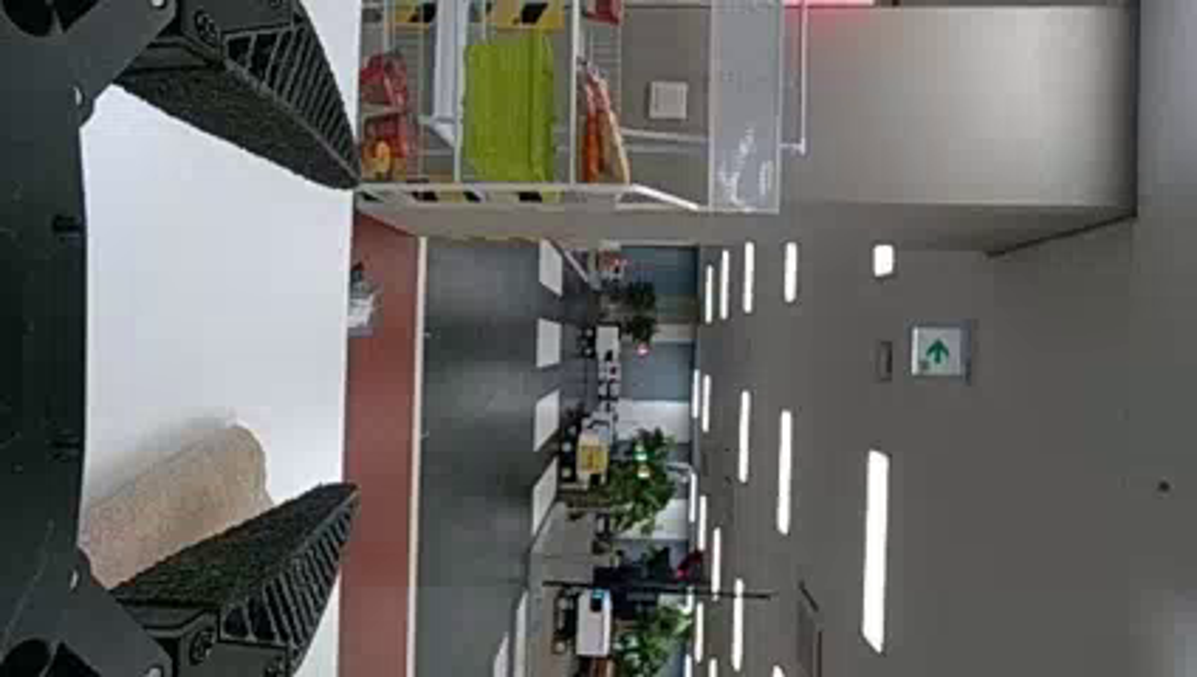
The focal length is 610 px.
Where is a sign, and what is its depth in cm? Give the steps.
Pixel: (935, 342)
Edges: (913, 351), (966, 351)
Size in the image = 966 - 913 = 53 px
Actual size: about 25.3 cm
Distance from the camera = focal length * actual size / size in the image = 610 * 25.3 / 53 = 291.2 cm
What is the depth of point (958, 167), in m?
2.023
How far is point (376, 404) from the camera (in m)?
2.636
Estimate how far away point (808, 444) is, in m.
5.633
